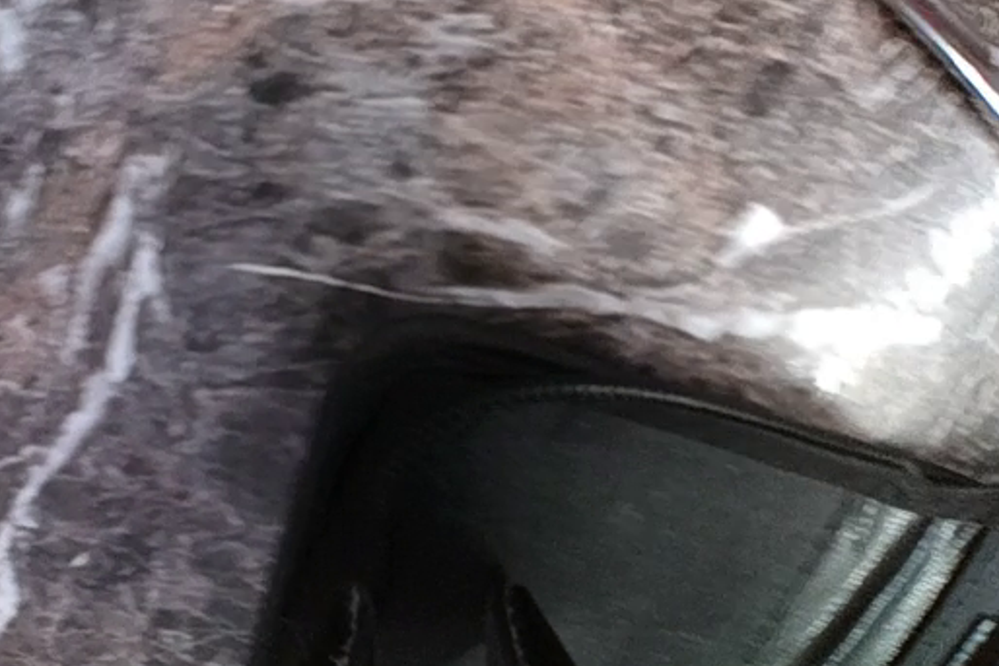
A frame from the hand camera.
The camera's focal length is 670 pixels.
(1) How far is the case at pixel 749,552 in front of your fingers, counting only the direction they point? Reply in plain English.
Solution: Roughly 0.7 cm ahead of the tips.
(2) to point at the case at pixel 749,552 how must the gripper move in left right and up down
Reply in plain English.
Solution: Needs 5.4 cm right and 0.2 cm up to point at the case at pixel 749,552.
